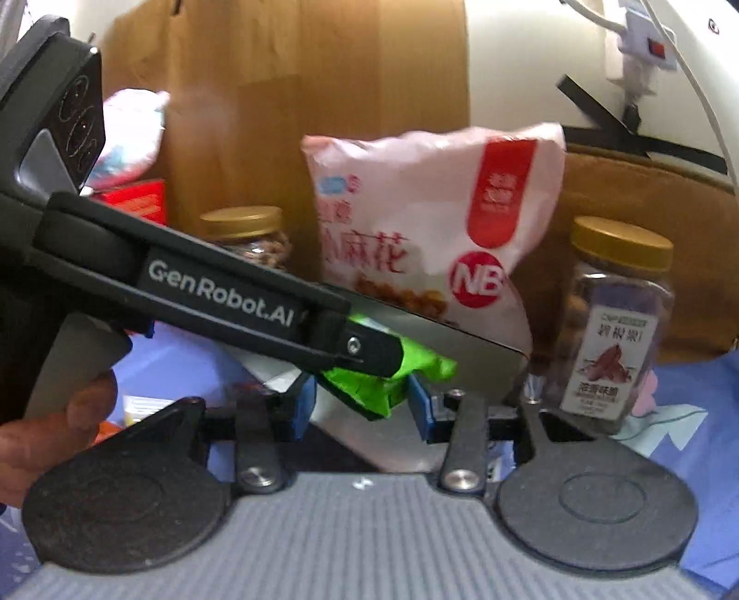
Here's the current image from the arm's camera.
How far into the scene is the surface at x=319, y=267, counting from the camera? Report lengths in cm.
38.9
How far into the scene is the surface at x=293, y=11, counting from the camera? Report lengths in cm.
27.7
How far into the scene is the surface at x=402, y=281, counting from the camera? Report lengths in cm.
27.5
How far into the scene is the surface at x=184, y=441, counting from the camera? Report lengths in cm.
6.5
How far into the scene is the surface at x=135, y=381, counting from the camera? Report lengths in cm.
29.9
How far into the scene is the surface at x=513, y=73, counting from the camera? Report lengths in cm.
25.1
